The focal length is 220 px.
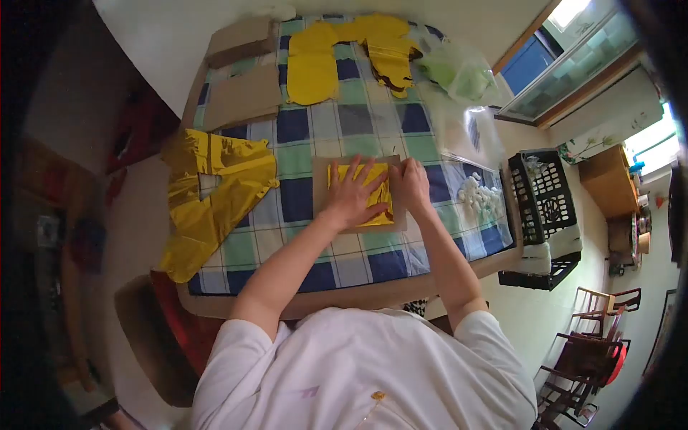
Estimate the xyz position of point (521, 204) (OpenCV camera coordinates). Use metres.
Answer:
(0.535, -0.028, 0.531)

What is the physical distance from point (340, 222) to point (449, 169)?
0.989 feet

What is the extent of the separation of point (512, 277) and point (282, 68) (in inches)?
40.36

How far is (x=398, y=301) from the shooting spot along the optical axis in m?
0.434

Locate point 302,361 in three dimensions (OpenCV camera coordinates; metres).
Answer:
(-0.056, 0.176, 0.214)

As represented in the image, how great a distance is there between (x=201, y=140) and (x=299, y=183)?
286 mm

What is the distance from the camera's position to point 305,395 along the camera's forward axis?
16.5 cm

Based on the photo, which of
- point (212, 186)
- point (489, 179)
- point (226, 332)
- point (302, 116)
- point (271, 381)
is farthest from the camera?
point (489, 179)

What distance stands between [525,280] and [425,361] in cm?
62.7

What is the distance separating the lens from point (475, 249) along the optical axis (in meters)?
0.459

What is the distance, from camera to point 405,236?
17.80 inches

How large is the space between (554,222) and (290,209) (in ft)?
3.189

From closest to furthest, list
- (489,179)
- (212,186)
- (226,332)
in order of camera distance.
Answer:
(226,332), (212,186), (489,179)

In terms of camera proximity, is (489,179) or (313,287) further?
(489,179)

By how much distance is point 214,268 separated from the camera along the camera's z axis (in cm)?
39.0

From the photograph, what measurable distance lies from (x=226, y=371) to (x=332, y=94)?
568 mm

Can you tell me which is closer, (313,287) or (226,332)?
(226,332)

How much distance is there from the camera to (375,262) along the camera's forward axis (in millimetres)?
437

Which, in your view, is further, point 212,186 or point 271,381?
point 212,186

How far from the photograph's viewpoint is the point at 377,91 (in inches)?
19.76

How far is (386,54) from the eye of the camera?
1.728 ft

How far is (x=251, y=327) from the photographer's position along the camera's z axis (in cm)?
23.7

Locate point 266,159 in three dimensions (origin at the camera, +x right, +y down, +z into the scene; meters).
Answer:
(-0.176, -0.114, 0.434)
